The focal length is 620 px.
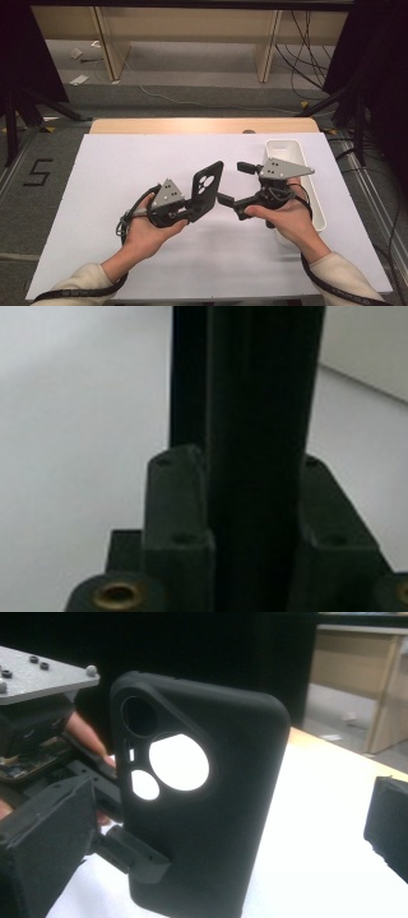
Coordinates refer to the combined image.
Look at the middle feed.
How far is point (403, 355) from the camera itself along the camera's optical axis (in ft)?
0.93

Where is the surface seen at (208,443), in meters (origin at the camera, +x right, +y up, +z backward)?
(0.000, 0.002, -0.079)

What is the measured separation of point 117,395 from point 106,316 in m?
0.07

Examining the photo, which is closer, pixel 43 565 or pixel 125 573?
pixel 125 573

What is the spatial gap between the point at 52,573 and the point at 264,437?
168 millimetres

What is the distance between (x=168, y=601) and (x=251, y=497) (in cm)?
1.7

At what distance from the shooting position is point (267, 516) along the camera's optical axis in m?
0.08

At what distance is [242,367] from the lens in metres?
0.07

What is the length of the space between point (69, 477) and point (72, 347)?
0.09 metres

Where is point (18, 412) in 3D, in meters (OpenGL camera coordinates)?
(-0.087, 0.022, -0.283)

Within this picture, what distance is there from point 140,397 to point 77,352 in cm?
4.9

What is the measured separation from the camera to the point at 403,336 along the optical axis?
0.909 ft

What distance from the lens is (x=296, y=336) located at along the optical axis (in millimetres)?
68

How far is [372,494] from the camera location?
26.5 centimetres

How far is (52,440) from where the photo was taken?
0.893 ft

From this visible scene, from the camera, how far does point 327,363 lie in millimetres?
313

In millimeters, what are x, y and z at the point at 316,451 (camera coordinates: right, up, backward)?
(50, 3, -280)

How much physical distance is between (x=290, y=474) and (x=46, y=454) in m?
0.20

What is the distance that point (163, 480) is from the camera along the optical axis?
97 mm
